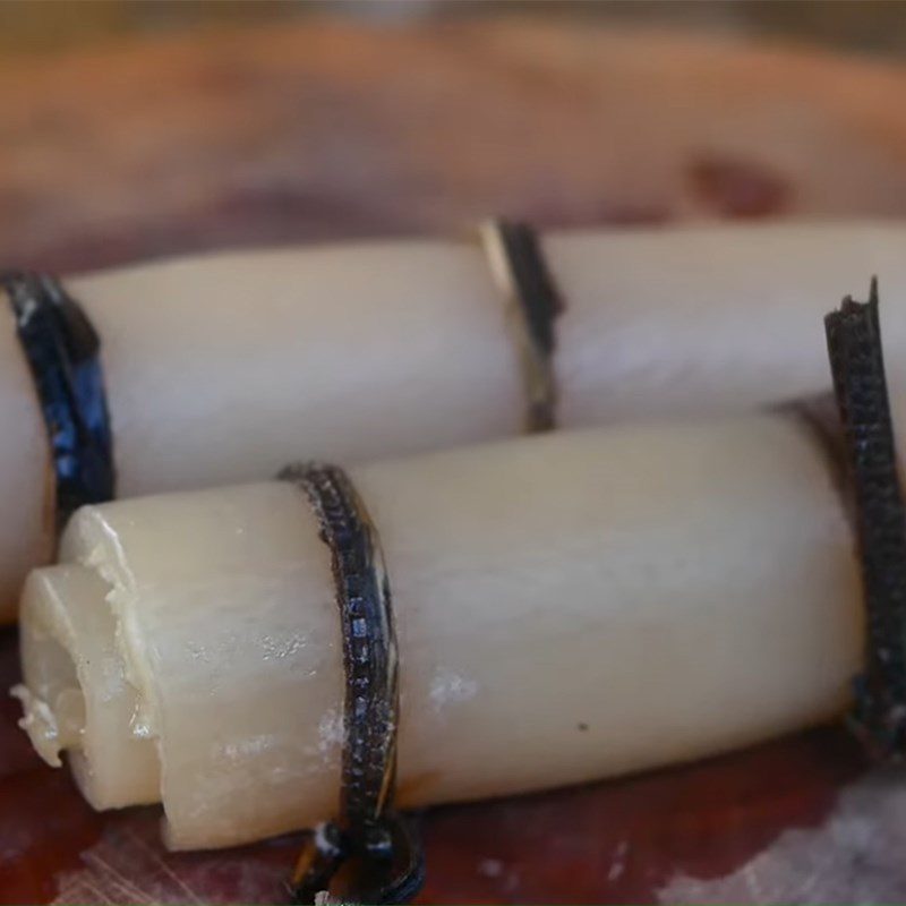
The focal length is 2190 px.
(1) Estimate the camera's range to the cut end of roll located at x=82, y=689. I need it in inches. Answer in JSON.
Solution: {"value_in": 10.3}
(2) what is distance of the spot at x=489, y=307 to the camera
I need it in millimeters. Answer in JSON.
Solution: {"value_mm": 304}
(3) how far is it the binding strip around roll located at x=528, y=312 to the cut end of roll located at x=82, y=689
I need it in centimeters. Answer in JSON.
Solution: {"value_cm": 8.4}
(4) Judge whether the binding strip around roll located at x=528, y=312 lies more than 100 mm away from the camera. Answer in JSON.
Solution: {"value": true}
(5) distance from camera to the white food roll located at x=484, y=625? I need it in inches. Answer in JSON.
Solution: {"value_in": 10.4}
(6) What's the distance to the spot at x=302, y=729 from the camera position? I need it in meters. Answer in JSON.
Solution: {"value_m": 0.260}
